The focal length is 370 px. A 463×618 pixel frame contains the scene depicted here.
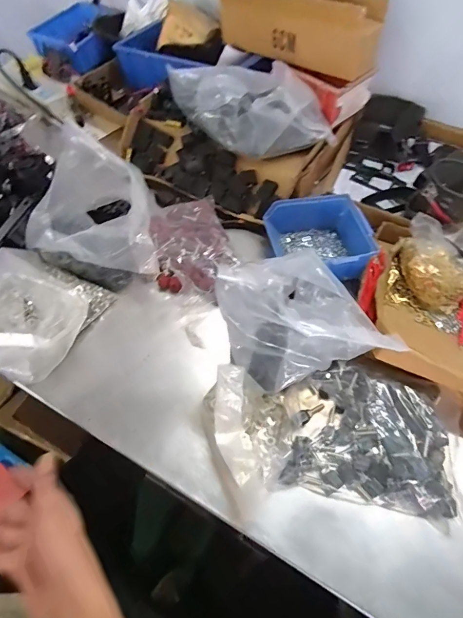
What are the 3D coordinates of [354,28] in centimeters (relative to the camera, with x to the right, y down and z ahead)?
(18.3, -41.8, 55.1)

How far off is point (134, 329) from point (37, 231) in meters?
0.174

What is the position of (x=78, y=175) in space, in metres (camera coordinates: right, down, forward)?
(-0.200, -0.174, 0.480)

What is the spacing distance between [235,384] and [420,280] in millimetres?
297

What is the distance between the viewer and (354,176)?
680 millimetres

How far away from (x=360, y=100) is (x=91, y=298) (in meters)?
0.580

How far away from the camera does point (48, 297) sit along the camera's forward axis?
19.72 inches

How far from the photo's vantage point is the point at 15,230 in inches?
20.45

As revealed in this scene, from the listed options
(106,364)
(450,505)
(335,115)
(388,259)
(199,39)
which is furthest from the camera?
(199,39)

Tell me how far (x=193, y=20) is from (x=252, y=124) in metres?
0.382

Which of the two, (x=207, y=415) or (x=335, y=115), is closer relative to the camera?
(x=207, y=415)

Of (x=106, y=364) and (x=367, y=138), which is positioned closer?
(x=106, y=364)

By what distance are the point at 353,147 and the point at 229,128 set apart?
0.282 metres

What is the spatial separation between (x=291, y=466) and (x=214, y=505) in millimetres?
89

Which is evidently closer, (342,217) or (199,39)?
(342,217)

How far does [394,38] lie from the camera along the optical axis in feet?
6.051

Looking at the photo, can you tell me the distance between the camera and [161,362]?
473mm

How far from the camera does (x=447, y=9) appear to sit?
1755 mm

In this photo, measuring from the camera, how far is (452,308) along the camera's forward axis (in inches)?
19.80

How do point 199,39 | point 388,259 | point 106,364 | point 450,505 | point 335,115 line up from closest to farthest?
1. point 450,505
2. point 106,364
3. point 388,259
4. point 335,115
5. point 199,39

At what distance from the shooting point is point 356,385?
0.439m

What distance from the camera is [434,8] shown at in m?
1.751

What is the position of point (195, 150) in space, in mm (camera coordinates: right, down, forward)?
(-60, -267, 621)
